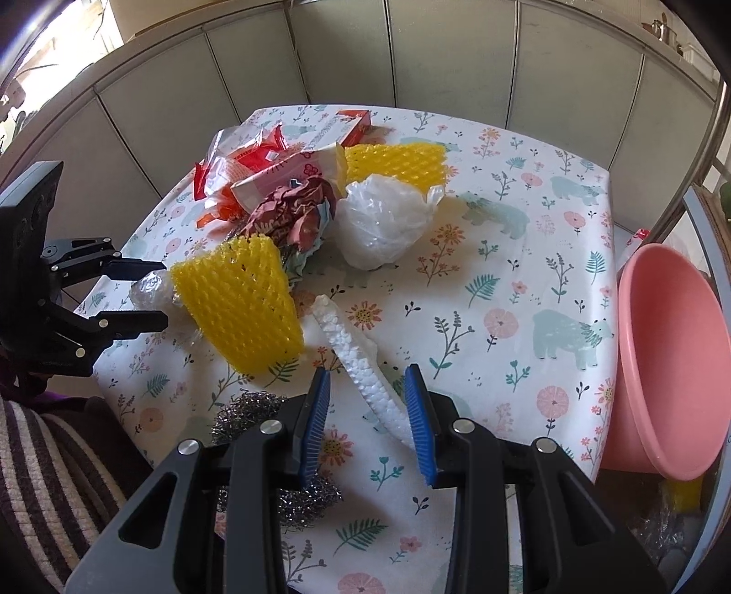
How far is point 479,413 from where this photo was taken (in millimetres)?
139

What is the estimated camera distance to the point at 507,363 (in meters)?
0.15

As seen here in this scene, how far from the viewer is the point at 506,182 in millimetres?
227

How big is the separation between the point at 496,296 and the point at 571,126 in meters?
0.88

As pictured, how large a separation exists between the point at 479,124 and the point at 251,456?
0.36 metres

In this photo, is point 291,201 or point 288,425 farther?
point 291,201

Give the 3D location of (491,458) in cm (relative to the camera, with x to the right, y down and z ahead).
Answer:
(3.4, 4.2, 6.2)

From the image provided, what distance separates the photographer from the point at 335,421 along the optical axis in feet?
0.48

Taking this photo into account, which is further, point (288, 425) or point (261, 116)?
point (261, 116)

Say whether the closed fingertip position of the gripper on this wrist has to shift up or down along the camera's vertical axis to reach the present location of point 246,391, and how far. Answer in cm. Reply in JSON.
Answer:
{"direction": "down", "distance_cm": 2.0}

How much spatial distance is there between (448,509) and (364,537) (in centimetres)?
4.7

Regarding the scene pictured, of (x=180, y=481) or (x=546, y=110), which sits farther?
(x=546, y=110)

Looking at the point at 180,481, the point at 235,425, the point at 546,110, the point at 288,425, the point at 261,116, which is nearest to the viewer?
the point at 180,481

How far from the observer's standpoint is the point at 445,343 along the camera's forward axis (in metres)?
0.16

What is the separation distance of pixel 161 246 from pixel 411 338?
27.8 cm

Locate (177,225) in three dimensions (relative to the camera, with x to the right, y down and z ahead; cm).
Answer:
(-21.5, -8.7, 25.9)

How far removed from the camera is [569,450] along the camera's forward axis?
4.47 inches

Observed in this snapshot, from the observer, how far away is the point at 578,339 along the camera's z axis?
0.15 m

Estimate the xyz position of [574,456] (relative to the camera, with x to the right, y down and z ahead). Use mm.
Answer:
(119, 89, 110)

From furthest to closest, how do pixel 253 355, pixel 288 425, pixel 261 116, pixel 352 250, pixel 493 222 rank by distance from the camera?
pixel 261 116
pixel 493 222
pixel 352 250
pixel 253 355
pixel 288 425

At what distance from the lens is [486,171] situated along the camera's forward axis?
0.779ft

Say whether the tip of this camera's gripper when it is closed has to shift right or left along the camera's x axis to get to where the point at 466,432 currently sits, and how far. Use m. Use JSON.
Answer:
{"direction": "right", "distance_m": 0.029}

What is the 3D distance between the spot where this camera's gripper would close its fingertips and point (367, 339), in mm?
29

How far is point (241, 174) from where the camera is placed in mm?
214

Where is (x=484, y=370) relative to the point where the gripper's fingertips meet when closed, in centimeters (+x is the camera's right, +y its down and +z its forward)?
(6.8, 0.4, 2.2)

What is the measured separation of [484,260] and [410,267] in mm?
55

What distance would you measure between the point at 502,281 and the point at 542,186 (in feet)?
0.43
